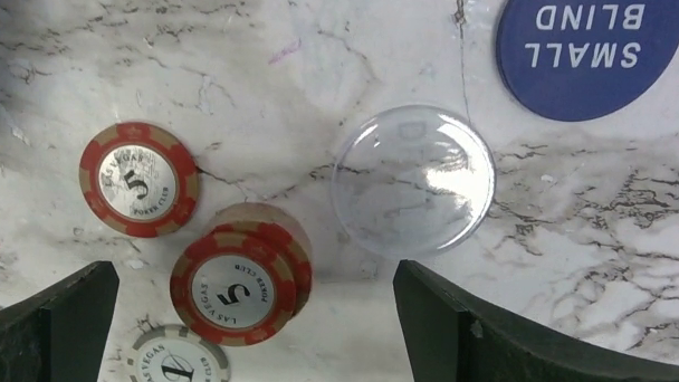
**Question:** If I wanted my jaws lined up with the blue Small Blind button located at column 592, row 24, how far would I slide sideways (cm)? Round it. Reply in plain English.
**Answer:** The arm's lateral step to align the jaws with the blue Small Blind button located at column 592, row 24 is 9 centimetres to the right.

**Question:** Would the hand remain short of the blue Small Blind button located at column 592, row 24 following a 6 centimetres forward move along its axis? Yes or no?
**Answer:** no

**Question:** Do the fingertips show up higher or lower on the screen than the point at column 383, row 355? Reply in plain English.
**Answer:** In the image, the fingertips appear higher than the point at column 383, row 355.

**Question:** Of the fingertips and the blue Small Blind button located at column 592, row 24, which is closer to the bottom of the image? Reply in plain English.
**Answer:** The fingertips are nearer the bottom of the image than the blue Small Blind button located at column 592, row 24.

